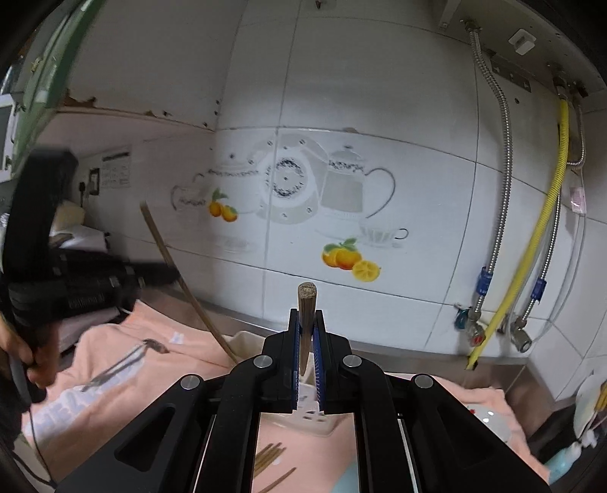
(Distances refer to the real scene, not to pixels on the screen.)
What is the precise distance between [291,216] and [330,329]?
0.722 ft

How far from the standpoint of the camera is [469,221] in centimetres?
30.5

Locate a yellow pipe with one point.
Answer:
[531, 243]

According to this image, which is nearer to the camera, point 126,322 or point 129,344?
point 129,344

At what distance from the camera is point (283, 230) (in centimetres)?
39.0

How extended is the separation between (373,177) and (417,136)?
9.9 cm

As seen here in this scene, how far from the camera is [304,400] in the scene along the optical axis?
0.948 feet

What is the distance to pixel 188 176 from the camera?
404 millimetres

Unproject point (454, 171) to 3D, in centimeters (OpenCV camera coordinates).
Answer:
(23.6, -13.5, 29.0)

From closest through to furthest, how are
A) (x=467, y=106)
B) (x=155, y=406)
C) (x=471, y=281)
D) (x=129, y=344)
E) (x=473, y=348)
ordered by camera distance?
(x=155, y=406), (x=467, y=106), (x=471, y=281), (x=473, y=348), (x=129, y=344)

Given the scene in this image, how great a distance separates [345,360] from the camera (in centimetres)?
7.7

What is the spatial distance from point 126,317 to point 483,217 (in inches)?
33.85

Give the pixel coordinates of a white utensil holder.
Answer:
(315, 413)

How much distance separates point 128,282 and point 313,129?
326 mm

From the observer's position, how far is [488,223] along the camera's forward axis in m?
0.296

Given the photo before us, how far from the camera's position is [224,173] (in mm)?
385

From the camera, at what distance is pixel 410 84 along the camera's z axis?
0.264 meters

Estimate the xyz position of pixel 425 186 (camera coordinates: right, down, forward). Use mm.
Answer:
(187, -111, 311)

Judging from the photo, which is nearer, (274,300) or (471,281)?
(471,281)
